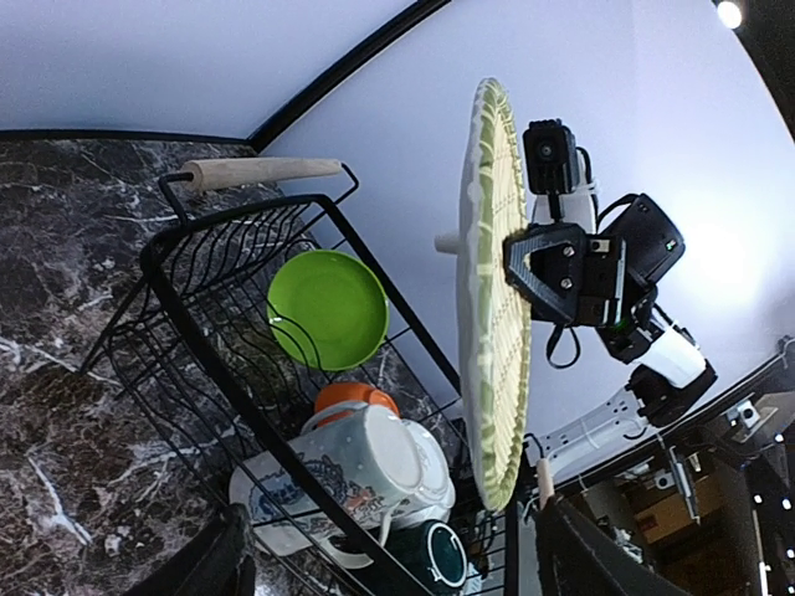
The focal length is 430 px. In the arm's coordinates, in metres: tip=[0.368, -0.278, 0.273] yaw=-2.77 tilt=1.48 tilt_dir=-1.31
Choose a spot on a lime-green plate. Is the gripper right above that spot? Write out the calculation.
Lime-green plate: pixel (327, 301)
Where the gripper would land: (80, 594)
Gap right in the picture ~ 0.092 m
Gap up in the picture ~ 0.383 m
Picture right, in the arm's axes = (cos(yaw), sin(yaw)) = (cos(-2.77), sin(-2.77)) = (-0.932, -0.363)
Picture up, in the arm's axes = (-sin(yaw), cos(yaw)) = (0.363, -0.932)
Move = gap right * picture right + gap up * picture up = 0.092 * (-0.932, -0.363) + 0.383 * (0.363, -0.932) = (0.053, -0.390) m
Goal = tip + move = (0.368, -0.278) + (0.053, -0.390) = (0.421, -0.668) m
Distance to move = sqrt(0.053**2 + (-0.390)**2) = 0.394 m
Lined up (within 0.02 m)? 0.394 >= 0.02, so no
